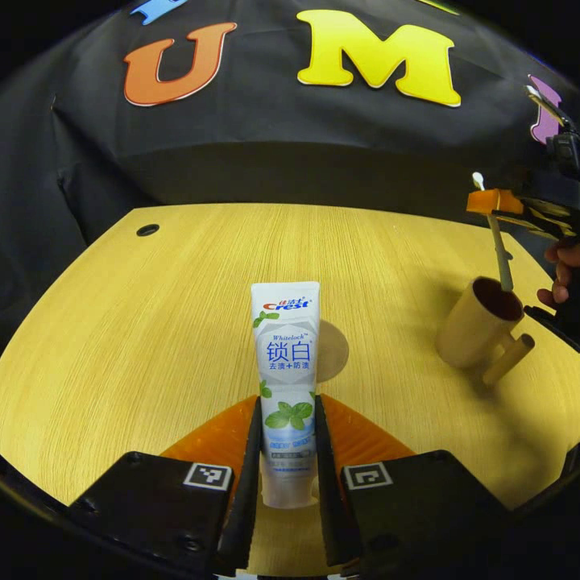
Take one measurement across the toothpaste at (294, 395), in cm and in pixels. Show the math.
Actual size ~ 2.8 cm
Opposite edges: (259, 395), (316, 395)
Size in the image = 316 - 259 = 57 px
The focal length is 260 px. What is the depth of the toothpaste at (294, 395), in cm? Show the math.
Distance from the camera = focal length * actual size / size in the image = 260 * 2.8 / 57 = 12.8 cm
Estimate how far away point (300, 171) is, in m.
0.482
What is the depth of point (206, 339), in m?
0.280
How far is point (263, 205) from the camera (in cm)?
54.5
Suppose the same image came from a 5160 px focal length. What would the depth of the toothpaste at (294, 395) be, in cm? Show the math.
Distance from the camera = focal length * actual size / size in the image = 5160 * 2.8 / 57 = 253.5 cm
